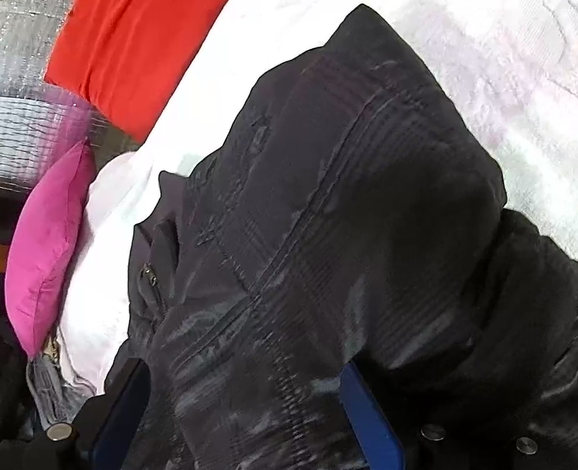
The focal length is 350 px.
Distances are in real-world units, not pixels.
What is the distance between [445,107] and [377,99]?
0.026 meters

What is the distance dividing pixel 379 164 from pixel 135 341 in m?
0.319

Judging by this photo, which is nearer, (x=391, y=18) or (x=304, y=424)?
(x=304, y=424)

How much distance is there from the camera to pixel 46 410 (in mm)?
549

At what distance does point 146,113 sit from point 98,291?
0.327 meters

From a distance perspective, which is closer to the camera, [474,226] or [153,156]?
[474,226]

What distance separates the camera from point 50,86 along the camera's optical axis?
630 millimetres

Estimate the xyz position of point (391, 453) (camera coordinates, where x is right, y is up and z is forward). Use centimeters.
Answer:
(2.7, -5.2, 6.9)

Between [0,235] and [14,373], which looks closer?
[14,373]

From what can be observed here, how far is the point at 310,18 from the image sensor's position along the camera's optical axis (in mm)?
248

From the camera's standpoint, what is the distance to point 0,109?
0.594 m

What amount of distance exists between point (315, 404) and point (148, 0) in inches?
25.15

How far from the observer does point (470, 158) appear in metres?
0.095

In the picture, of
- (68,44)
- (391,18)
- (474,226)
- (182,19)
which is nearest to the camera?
(474,226)

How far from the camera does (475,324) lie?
8.3 cm

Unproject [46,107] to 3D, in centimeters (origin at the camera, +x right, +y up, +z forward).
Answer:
(-58.3, 33.9, 66.3)

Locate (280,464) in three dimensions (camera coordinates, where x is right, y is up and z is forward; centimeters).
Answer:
(-0.1, -9.5, 12.2)

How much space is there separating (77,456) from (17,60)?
0.884 meters

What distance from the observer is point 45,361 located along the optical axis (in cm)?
60.5

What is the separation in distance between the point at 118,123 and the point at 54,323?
0.440 m

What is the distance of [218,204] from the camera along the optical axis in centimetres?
23.1

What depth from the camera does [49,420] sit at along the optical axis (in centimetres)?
53.6

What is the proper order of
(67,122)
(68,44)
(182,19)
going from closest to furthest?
(182,19) → (68,44) → (67,122)
